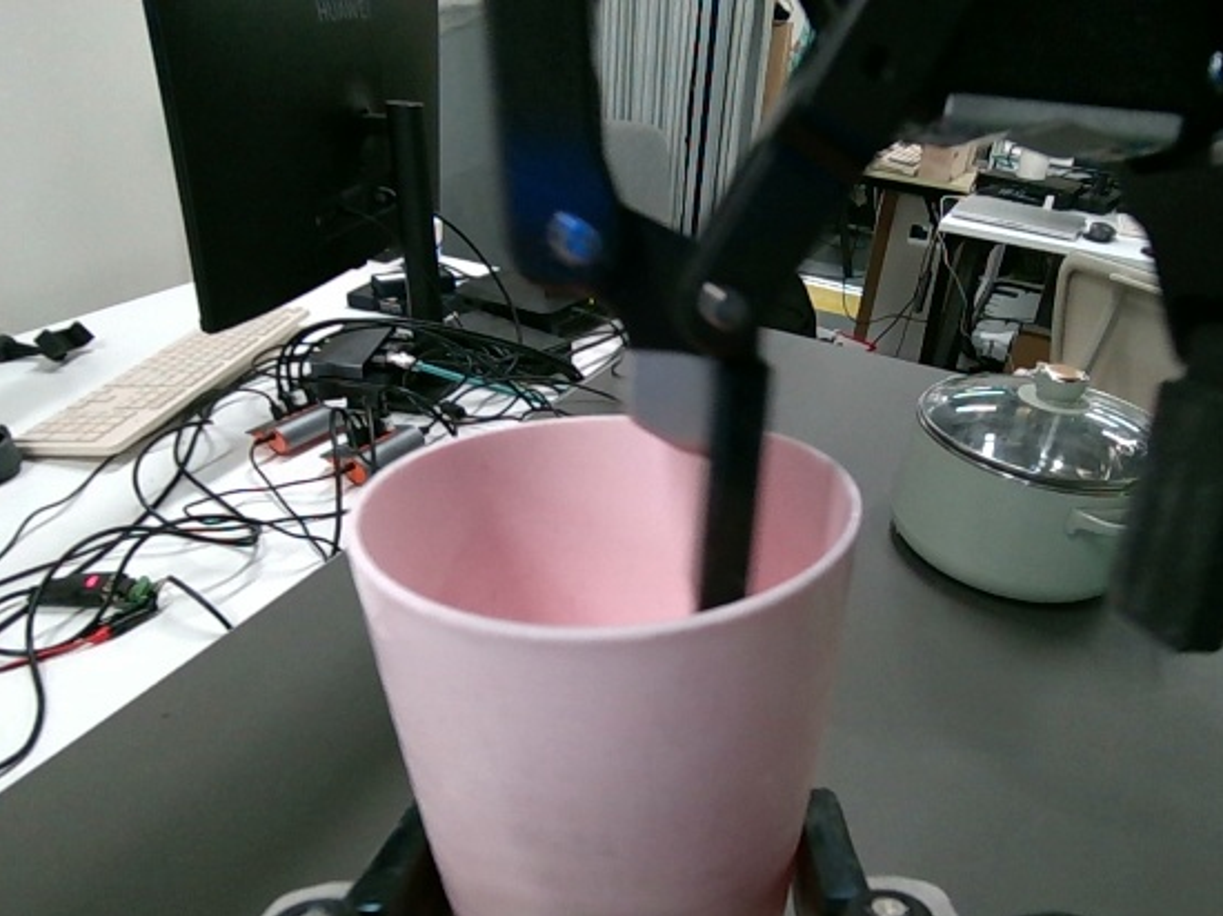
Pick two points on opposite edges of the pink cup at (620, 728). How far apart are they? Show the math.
Real span ≈ 5.6 cm
Edges: (384, 685), (815, 764)
Apparent span = sqrt((815 - 384)^2 + (764 - 685)^2) = 438 px
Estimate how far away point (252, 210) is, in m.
0.828
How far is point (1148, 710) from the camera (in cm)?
70.2
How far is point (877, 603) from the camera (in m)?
0.791
